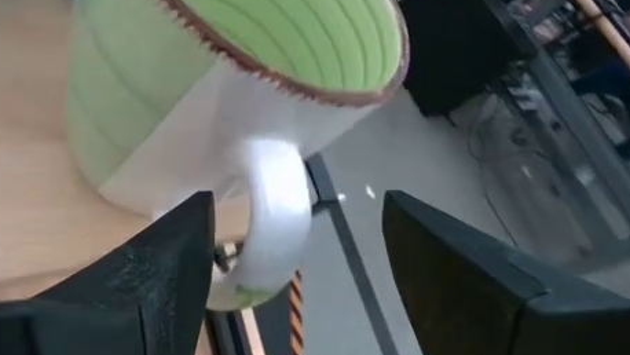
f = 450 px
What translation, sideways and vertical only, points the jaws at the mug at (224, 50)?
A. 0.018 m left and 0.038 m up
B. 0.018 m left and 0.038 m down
A.
